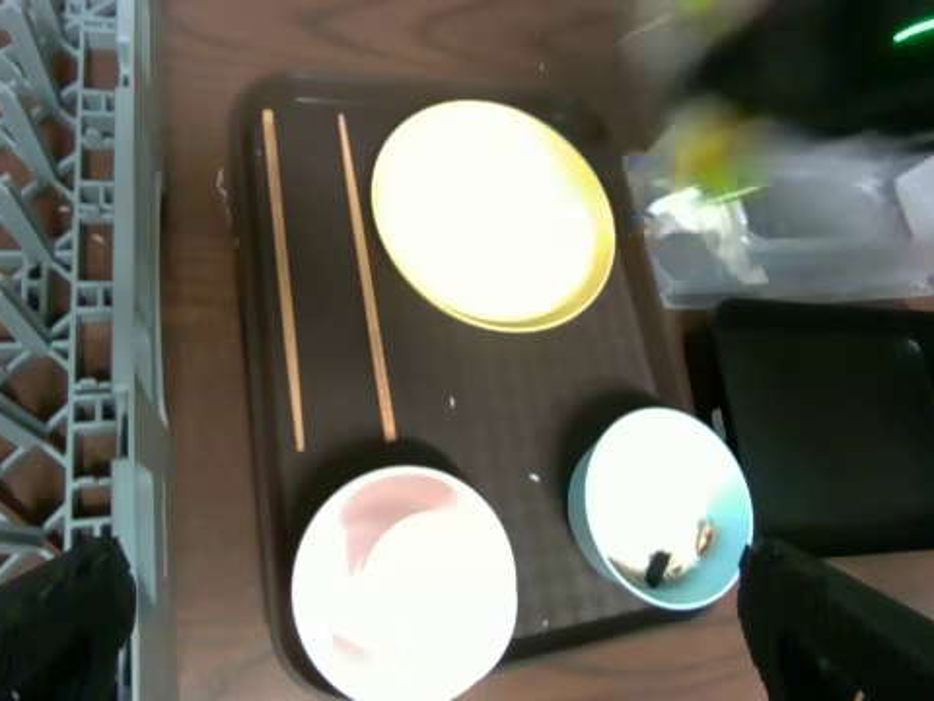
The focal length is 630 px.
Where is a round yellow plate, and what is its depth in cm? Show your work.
Pixel: (489, 201)
Edges: (402, 125), (585, 308)
Apparent size = √((585 - 402)² + (308 - 125)²) = 259 px
Physical size ≈ 18.5 cm
Distance from the camera = focal length · physical size / apparent size = 630 · 18.5 / 259 = 45.0 cm
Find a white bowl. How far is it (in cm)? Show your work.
Pixel: (407, 571)
Edges: (292, 584), (514, 584)
Apparent size = 514 - 292 = 222 px
Physical size ≈ 11.8 cm
Distance from the camera = focal length · physical size / apparent size = 630 · 11.8 / 222 = 33.5 cm
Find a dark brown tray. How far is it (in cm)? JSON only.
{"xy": [539, 388], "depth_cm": 43.4}
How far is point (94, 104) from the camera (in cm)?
40.4
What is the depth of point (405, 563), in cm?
36.9
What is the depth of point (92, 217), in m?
0.380
